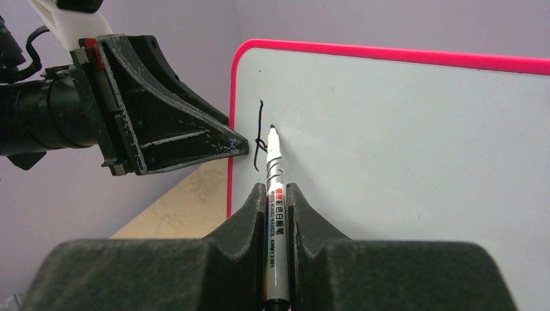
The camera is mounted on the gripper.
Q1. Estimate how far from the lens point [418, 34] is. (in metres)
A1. Roughly 0.515 m

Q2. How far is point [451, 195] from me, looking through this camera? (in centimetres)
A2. Roughly 14.3 cm

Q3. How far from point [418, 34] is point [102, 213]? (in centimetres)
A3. Roughly 74.9 cm

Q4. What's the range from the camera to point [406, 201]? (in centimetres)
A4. Roughly 15.9 cm

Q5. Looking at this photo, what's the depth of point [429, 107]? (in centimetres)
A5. Roughly 14.3 cm

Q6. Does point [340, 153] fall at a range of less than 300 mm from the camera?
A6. Yes

